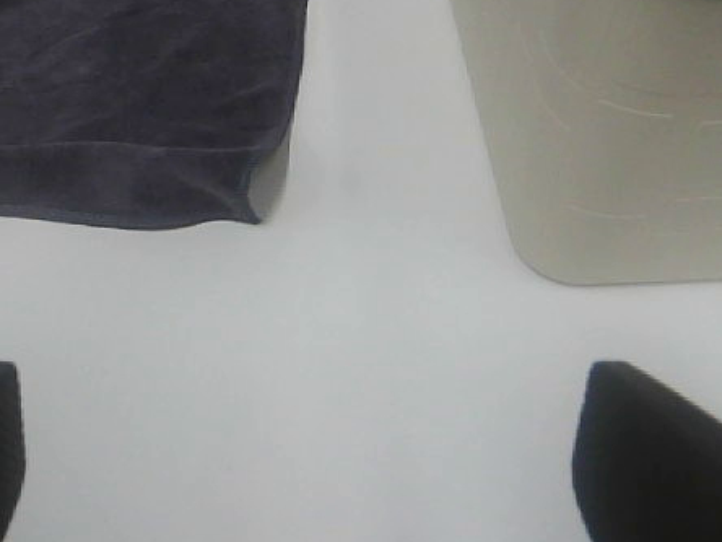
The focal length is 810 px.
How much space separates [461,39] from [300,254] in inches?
7.76

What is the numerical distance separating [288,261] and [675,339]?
18.9 cm

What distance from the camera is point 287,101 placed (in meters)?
0.487

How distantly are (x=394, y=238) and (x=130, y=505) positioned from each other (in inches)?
7.23

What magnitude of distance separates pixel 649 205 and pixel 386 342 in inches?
5.22

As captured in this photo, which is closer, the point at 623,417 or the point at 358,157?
the point at 623,417

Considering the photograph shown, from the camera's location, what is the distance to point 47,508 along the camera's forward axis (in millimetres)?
344

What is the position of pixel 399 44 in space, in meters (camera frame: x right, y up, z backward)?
(0.025, 0.147, -0.522)

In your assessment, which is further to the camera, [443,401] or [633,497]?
[443,401]

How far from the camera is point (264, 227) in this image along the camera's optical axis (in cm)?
43.3

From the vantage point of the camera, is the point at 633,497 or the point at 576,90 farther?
the point at 576,90

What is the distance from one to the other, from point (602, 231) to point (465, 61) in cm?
18.2

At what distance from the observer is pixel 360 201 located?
44.6cm

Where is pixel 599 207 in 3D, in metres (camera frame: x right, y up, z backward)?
(0.103, 0.028, -0.362)

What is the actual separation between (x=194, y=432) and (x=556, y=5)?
23.6 cm

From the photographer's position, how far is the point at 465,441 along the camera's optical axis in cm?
36.9

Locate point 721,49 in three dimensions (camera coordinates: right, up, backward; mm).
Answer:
(122, 76, -284)

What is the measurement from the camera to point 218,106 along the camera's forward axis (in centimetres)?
48.5

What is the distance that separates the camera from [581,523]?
35.2cm

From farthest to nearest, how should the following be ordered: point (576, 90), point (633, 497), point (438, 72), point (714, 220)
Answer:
1. point (438, 72)
2. point (714, 220)
3. point (576, 90)
4. point (633, 497)

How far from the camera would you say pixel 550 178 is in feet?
1.205

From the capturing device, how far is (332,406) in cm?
37.6

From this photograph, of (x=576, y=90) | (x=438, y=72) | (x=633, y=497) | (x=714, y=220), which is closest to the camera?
(x=633, y=497)
